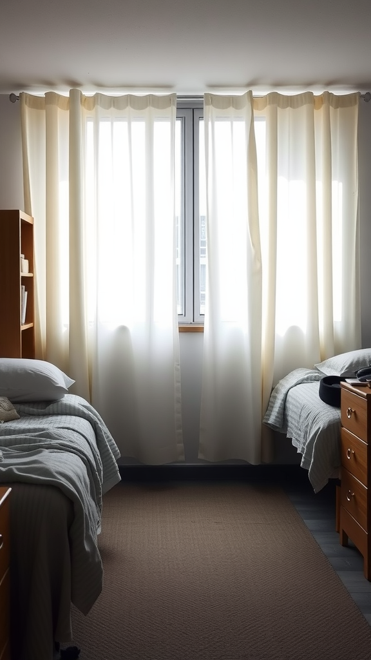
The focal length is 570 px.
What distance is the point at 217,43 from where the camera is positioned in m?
2.92

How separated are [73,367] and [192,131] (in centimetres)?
171

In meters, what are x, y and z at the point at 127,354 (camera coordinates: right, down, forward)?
(-0.36, 0.15, 3.57)

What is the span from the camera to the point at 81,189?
3.46 meters

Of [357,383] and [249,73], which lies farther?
[249,73]

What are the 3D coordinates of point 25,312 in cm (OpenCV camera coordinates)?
(-97, -10, 342)

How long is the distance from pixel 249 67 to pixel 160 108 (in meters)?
0.60

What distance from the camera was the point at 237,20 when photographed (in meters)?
2.68

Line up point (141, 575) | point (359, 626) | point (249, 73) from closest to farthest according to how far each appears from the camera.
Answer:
point (359, 626) < point (141, 575) < point (249, 73)

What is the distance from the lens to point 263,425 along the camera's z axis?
3557 mm

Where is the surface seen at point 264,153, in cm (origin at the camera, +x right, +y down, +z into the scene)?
(50, -112, 360)

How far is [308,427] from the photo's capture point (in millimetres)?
2709

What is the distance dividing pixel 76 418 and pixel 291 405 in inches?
48.5

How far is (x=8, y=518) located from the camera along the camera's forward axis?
1485 mm

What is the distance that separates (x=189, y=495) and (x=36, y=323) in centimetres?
140

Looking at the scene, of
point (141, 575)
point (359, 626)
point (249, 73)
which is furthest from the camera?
point (249, 73)

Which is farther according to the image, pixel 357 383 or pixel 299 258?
pixel 299 258

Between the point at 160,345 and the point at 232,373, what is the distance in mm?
491

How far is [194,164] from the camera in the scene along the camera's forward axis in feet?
12.1

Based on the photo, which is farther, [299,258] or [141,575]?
[299,258]

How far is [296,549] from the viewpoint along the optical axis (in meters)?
2.61

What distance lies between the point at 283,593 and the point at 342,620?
26cm

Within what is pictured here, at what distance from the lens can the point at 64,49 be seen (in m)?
2.99
